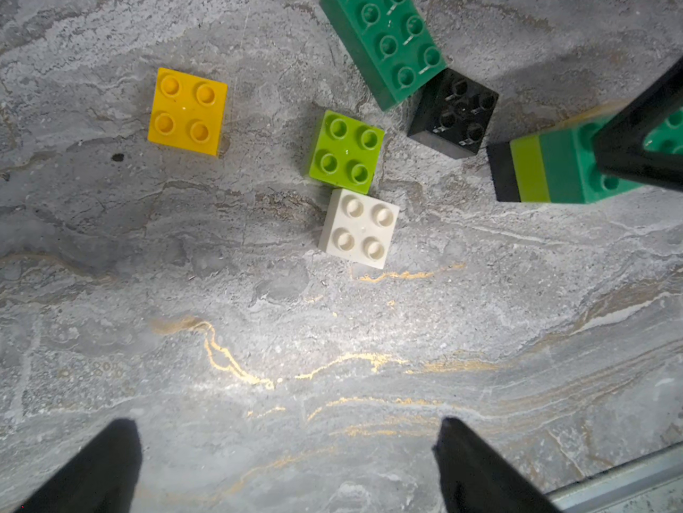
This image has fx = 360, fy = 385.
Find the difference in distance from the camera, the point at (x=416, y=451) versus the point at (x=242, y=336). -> 4.0 cm
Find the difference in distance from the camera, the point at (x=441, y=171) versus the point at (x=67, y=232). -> 5.1 cm
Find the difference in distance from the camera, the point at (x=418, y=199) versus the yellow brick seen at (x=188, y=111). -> 5.8 cm
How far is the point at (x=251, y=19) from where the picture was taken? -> 17.5 cm
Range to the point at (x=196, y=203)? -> 17.9 cm
